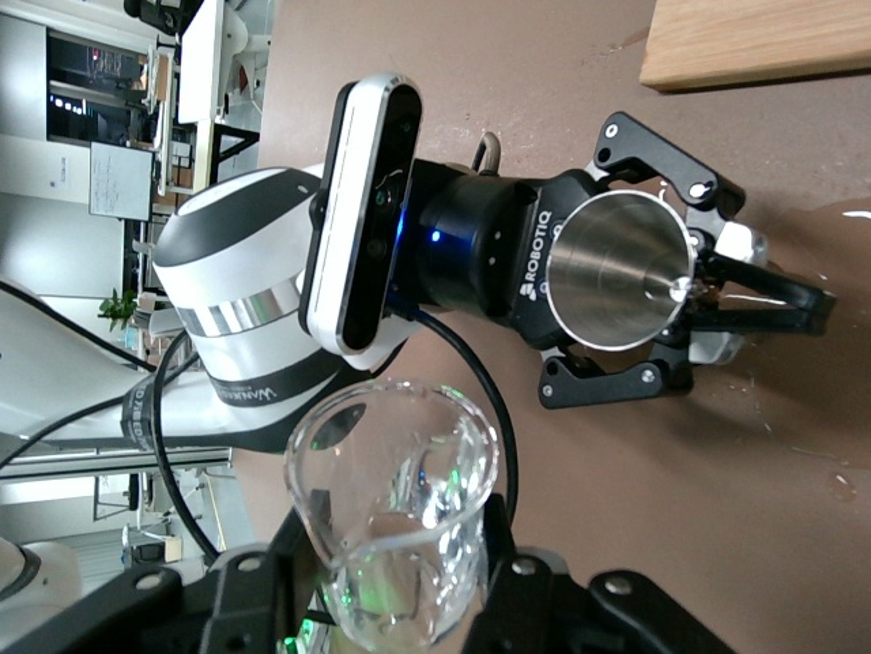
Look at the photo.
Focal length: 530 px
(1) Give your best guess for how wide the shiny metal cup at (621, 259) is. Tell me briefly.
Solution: Edge to edge, the shiny metal cup at (621, 259) spans 46 mm.
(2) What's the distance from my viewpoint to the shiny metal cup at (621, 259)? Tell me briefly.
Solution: The range from the camera to the shiny metal cup at (621, 259) is 178 mm.
